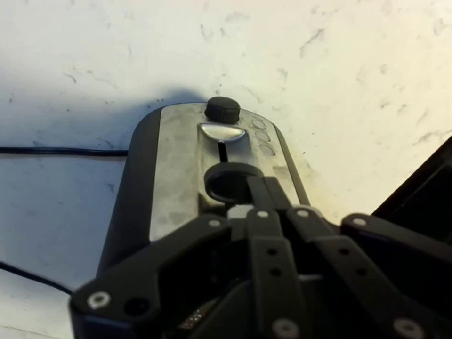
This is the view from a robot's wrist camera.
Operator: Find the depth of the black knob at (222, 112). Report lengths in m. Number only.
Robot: 0.270
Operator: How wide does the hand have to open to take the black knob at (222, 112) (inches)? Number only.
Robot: 1.0
